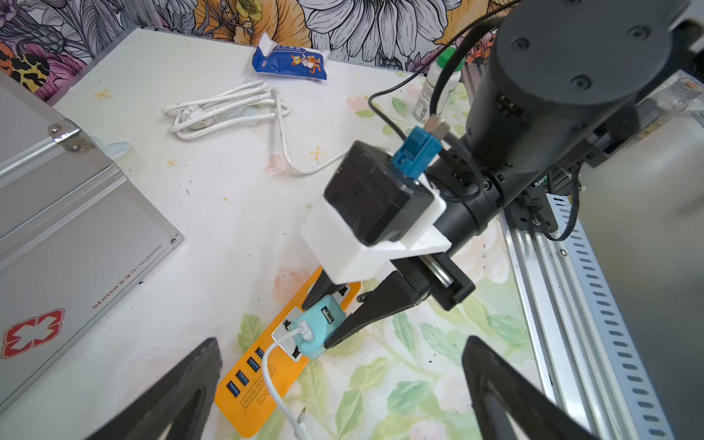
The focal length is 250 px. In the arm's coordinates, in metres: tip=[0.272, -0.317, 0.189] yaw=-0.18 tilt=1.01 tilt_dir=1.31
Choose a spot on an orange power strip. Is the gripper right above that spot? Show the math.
Orange power strip: at (245, 404)
Going straight down, the gripper lands at: (324, 362)
Error right in the picture ≈ -0.066 m
Error up in the picture ≈ -0.029 m
Picture right, in the arm's axes = (cos(yaw), sin(yaw)) = (cos(-0.18), sin(-0.18)) = (0.984, -0.179)
Picture up, in the arm's axes = (-sin(yaw), cos(yaw)) = (0.179, 0.984)
Move = error right × picture right + error up × picture up = -0.066 × (0.984, -0.179) + (-0.029) × (0.179, 0.984) = (-0.070, -0.017) m
New position = tip + move = (0.272, -0.317) + (-0.070, -0.017) = (0.202, -0.334) m
Distance to move = √((-0.070)² + (-0.017)²) = 0.072 m
Lined up (within 0.02 m)? 0.072 ≥ 0.02, so no
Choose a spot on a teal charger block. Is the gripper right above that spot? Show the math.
Teal charger block: at (323, 316)
Going straight down, the gripper lands at: (324, 362)
Error right in the picture ≈ -0.006 m
Error up in the picture ≈ 0.025 m
Picture right, in the arm's axes = (cos(yaw), sin(yaw)) = (cos(-0.18), sin(-0.18)) = (0.984, -0.179)
Picture up, in the arm's axes = (-sin(yaw), cos(yaw)) = (0.179, 0.984)
Move = error right × picture right + error up × picture up = -0.006 × (0.984, -0.179) + 0.025 × (0.179, 0.984) = (-0.001, 0.026) m
New position = tip + move = (0.272, -0.317) + (-0.001, 0.026) = (0.271, -0.291) m
Distance to move = √((-0.001)² + 0.026²) = 0.026 m
Lined up (within 0.02 m)? 0.026 ≥ 0.02, so no
